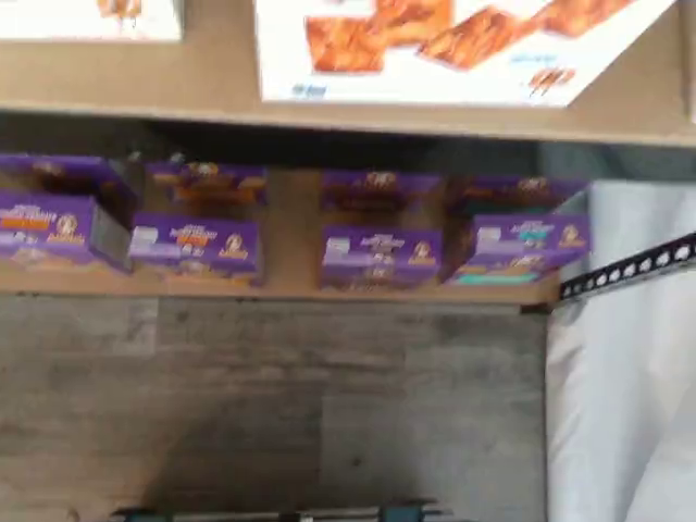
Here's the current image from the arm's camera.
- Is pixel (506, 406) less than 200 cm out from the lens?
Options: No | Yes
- Yes
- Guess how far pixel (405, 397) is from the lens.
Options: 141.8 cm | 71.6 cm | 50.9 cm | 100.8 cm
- 100.8 cm
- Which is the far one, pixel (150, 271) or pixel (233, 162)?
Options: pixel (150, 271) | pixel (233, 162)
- pixel (150, 271)
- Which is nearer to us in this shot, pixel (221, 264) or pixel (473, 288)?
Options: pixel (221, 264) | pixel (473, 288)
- pixel (221, 264)
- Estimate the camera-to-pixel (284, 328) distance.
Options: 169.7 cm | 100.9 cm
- 100.9 cm
